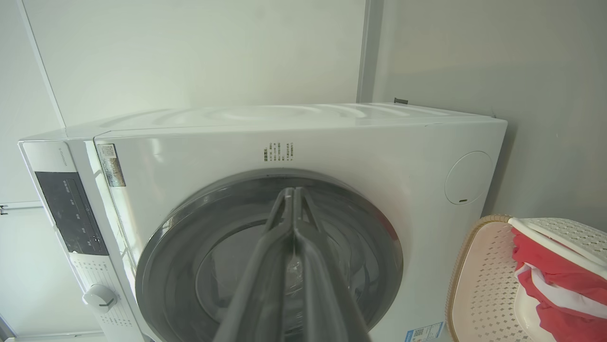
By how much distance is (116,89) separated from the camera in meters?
0.741

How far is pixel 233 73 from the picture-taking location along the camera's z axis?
0.785 metres

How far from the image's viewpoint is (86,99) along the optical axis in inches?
29.05
